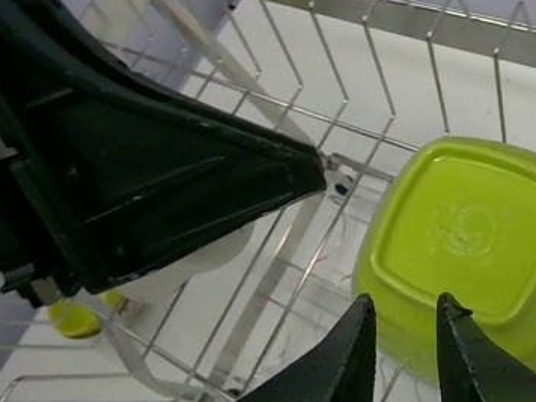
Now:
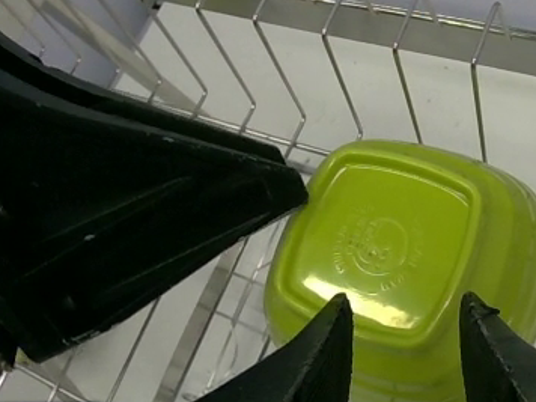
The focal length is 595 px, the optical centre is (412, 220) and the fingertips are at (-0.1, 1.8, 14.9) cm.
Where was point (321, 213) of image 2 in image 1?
[414, 197]
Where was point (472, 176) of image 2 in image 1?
out of view
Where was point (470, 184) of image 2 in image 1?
out of view
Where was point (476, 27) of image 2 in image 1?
out of view
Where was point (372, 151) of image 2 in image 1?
[467, 145]
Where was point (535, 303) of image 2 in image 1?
out of view
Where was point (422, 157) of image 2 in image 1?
[514, 154]
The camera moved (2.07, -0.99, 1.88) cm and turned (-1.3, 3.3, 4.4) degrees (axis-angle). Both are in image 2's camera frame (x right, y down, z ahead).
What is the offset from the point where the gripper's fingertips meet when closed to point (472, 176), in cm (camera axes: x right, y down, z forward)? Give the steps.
Same point in image 1: out of view, so can't triangulate
Depth by eye ≈ 19.3 cm
Right of the camera = (x - centre x) × depth / focal length = (472 - 412) × 19.3 / 595 = 1.9 cm
Down from the camera = (y - centre y) × depth / focal length = (176 - 220) × 19.3 / 595 = -1.4 cm
From the fingertips = (right, down, depth) - fingertips = (1.9, -1.4, 19.3) - (-0.1, 1.8, 14.9) = (2.0, -3.2, 4.4) cm
Would closing now pinch that exact spot? no
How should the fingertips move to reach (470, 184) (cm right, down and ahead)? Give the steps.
Same point in image 1: out of view, so can't triangulate
Depth by eye ≈ 18.8 cm
Right of the camera = (x - centre x) × depth / focal length = (470 - 412) × 18.8 / 595 = 1.8 cm
Down from the camera = (y - centre y) × depth / focal length = (184 - 220) × 18.8 / 595 = -1.1 cm
From the fingertips = (right, down, depth) - fingertips = (1.8, -1.1, 18.8) - (-0.1, 1.8, 14.9) = (1.9, -2.9, 3.9) cm
Would closing now pinch that exact spot? no
